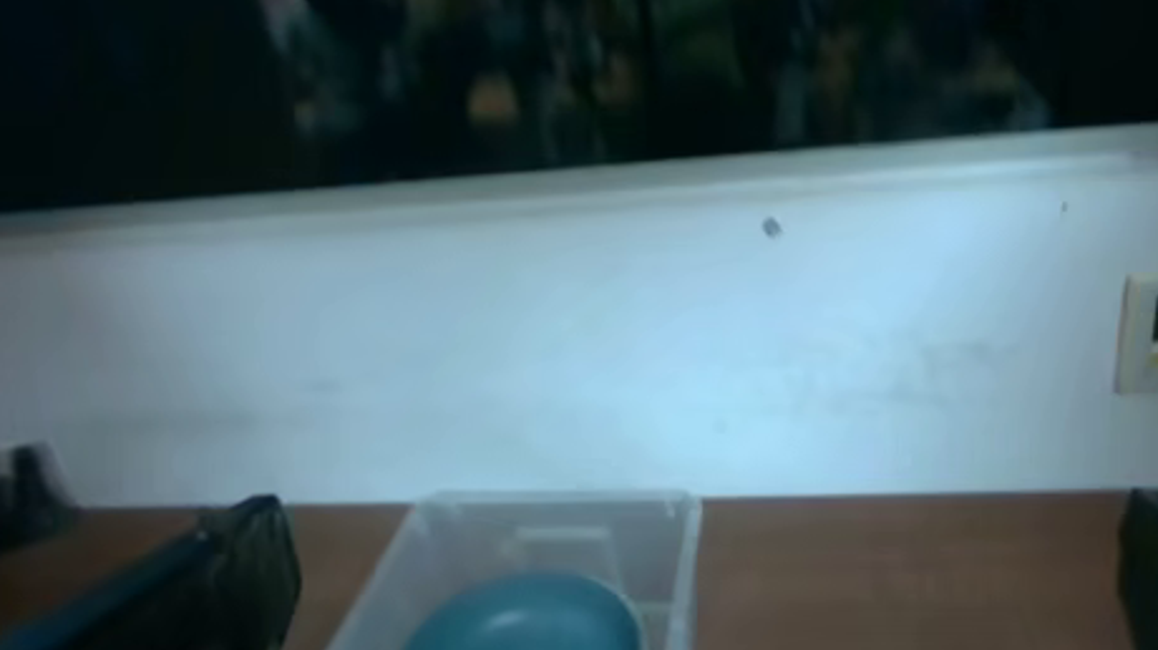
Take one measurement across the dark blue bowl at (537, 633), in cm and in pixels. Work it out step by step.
Actual span ≈ 19.7 cm
Edges: (414, 634), (640, 634)
Apparent span = 640 − 414 = 226 px
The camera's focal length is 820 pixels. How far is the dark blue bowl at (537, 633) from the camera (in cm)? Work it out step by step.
Depth = focal length × actual span / apparent span = 820 × 19.7 / 226 = 71.5 cm
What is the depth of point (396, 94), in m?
0.77
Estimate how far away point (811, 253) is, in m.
0.79
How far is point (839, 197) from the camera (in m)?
0.77
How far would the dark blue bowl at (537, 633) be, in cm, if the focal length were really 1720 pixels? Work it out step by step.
Depth = focal length × actual span / apparent span = 1720 × 19.7 / 226 = 149.9 cm
